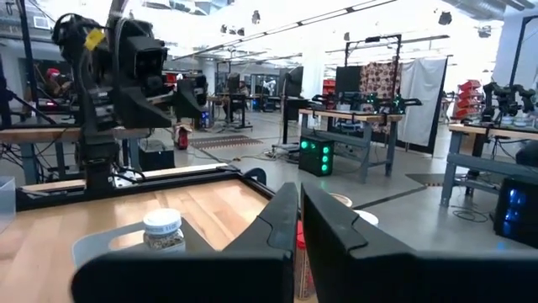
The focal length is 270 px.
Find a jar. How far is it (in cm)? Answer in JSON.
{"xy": [163, 235], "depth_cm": 32.1}
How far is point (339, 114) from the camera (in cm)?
356.1
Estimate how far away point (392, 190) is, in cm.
340.8
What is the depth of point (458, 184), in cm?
290.2
